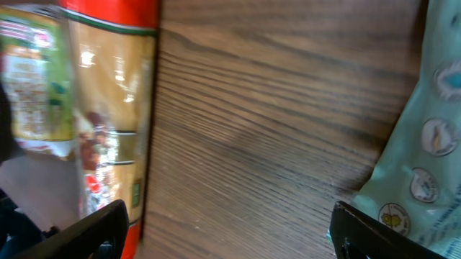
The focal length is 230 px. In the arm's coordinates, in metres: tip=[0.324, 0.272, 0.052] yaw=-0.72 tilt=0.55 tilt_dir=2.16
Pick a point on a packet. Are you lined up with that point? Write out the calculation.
Packet: pixel (408, 197)
Going straight down, the gripper lands at: (279, 160)
Error right in the image ~ 0.066 m
Error up in the image ~ -0.003 m
Image right, in the arm's axes = (cos(yaw), sin(yaw)) = (cos(-0.72), sin(-0.72)) = (0.752, -0.659)
Image up, in the arm's axes = (-sin(yaw), cos(yaw)) = (0.659, 0.752)
Move = error right * image right + error up * image up = 0.066 * (0.752, -0.659) + (-0.003) * (0.659, 0.752) = (0.048, -0.046) m
Goal = tip + move = (0.324, 0.272) + (0.048, -0.046) = (0.372, 0.226) m
Length of the move = sqrt(0.048**2 + (-0.046)**2) = 0.066 m
Lined up (within 0.02 m)? 0.066 >= 0.02, so no
